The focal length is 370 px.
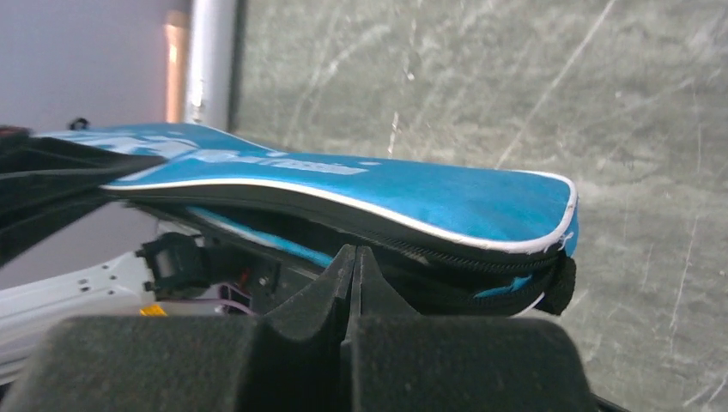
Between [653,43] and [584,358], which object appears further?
[584,358]

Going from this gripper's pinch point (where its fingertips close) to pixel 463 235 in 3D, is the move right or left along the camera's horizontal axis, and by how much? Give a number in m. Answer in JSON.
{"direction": "right", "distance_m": 0.040}

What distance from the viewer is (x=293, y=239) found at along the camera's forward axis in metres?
0.194

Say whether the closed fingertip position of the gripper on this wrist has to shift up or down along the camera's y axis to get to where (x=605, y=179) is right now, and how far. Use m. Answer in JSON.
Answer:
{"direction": "up", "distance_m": 0.039}

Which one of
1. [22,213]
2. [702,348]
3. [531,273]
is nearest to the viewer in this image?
[531,273]

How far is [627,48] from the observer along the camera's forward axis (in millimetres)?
298

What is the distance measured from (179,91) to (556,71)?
0.672m

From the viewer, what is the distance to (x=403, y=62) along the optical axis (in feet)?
1.388

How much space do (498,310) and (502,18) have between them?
31.3 cm

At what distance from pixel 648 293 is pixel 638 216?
6.2 cm

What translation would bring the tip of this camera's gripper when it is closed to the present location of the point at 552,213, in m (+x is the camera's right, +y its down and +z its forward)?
(0.081, -0.015, 0.005)

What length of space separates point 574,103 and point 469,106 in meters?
0.097

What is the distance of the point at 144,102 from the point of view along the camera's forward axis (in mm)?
715

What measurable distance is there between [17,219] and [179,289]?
312 mm

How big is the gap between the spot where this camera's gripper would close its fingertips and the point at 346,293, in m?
0.055

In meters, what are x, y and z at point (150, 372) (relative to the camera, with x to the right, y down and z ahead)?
(-0.018, 0.014, 0.030)

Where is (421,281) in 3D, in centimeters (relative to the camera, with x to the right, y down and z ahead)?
(2.2, 3.3, 15.9)

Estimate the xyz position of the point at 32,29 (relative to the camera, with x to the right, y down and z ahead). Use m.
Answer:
(-0.522, -0.269, 0.569)

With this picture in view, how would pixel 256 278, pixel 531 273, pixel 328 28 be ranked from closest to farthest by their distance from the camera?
pixel 531 273 → pixel 328 28 → pixel 256 278

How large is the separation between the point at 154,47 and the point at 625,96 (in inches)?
30.38

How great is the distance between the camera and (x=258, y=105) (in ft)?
1.903

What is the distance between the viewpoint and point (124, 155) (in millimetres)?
278

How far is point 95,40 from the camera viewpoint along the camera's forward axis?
632 millimetres

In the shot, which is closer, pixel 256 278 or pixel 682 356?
pixel 682 356

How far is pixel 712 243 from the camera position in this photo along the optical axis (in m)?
0.271

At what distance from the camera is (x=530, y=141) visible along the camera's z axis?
34.4cm

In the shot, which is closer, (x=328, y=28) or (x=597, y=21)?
(x=597, y=21)
